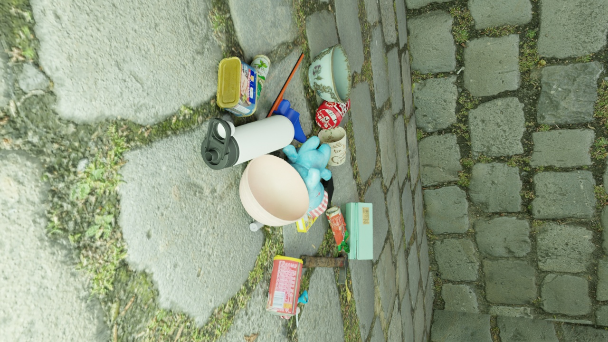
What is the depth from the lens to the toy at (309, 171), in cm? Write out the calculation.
Edges: (290, 144), (318, 215)
Physical span parallel to the image plane ≈ 17.0 cm
Span in pixels = sqrt((318 - 290)^2 + (215 - 144)^2) = 76 px
Focal length ≈ 440 px
Distance from the camera = focal length * physical span / span in pixels = 440 * 17.0 / 76 = 98.4 cm
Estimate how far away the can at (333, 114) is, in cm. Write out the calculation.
Edges: (316, 110), (348, 110)
Physical span parallel to the image plane ≈ 9.3 cm
Span in pixels = 348 - 316 = 32 px
Distance from the camera = focal length * physical span / span in pixels = 440 * 9.3 / 32 = 127.9 cm
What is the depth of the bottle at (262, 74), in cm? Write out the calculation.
Edges: (269, 59), (256, 98)
Physical span parallel to the image plane ≈ 8.6 cm
Span in pixels = sqrt((269 - 256)^2 + (98 - 59)^2) = 41 px
Distance from the camera = focal length * physical span / span in pixels = 440 * 8.6 / 41 = 92.3 cm
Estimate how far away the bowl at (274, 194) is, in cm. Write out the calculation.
Edges: (271, 154), (271, 226)
Physical span parallel to the image plane ≈ 14.3 cm
Span in pixels = 226 - 154 = 72 px
Distance from the camera = focal length * physical span / span in pixels = 440 * 14.3 / 72 = 87.4 cm
